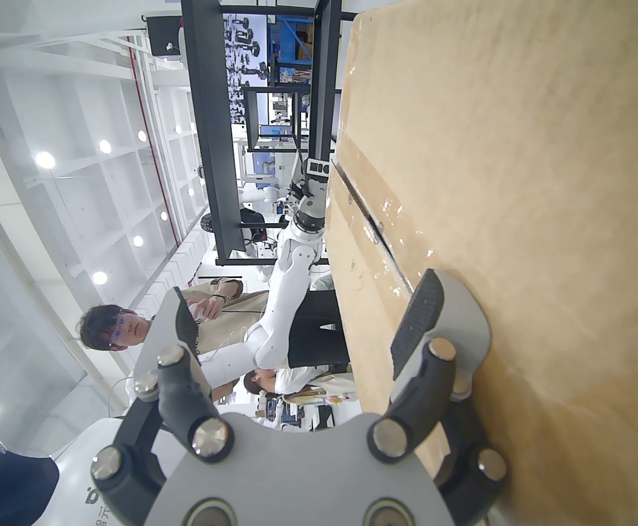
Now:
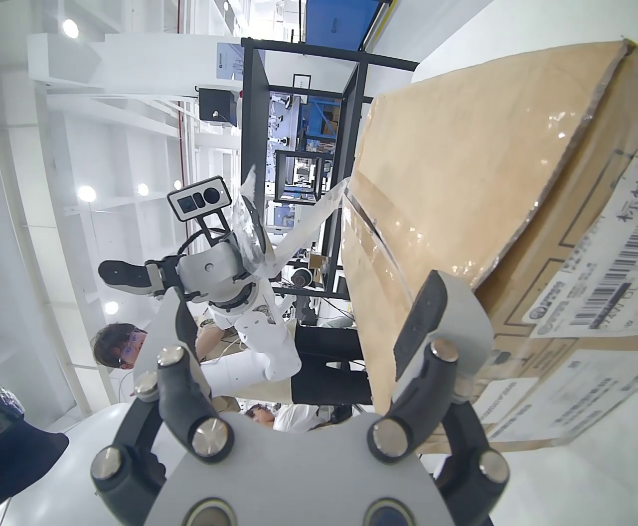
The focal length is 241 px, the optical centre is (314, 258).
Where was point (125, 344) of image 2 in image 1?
[113, 328]
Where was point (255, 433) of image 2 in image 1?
on the gripper
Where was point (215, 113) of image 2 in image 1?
[169, 46]
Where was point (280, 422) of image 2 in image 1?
[281, 378]
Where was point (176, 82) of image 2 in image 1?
[120, 13]
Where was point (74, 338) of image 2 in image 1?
[69, 311]
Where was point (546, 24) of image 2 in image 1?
out of view
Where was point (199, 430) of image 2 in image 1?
on the gripper
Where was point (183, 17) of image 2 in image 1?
out of view
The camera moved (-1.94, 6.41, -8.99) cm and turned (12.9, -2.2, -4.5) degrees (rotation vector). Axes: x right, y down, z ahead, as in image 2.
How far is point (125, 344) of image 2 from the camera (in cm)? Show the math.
In image 1: (113, 328)
Lens distortion: too large to triangulate
Estimated depth: about 102.5 cm
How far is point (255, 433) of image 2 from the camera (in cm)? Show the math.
In image 1: it moves with the camera, so can't triangulate
Estimated depth: about 6.1 cm
